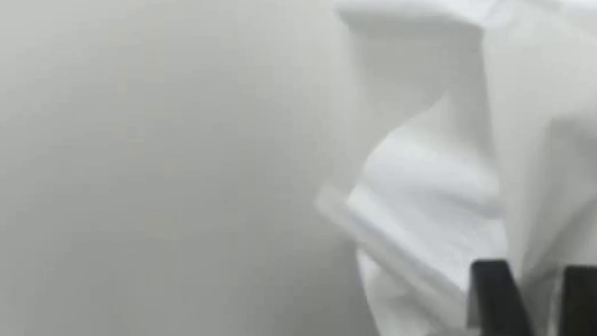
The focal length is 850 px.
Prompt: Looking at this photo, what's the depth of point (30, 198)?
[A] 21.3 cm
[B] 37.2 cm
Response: [A] 21.3 cm

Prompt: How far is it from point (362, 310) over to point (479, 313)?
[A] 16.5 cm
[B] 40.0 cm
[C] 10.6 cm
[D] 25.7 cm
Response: [C] 10.6 cm

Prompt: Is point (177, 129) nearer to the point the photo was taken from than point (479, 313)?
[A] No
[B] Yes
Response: [A] No

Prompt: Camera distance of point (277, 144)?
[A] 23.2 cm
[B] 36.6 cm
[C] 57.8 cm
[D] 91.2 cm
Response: [A] 23.2 cm

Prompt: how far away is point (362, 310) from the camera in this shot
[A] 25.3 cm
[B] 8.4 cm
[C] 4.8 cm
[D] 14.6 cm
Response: [A] 25.3 cm

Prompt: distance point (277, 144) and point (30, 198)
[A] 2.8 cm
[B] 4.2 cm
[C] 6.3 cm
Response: [C] 6.3 cm

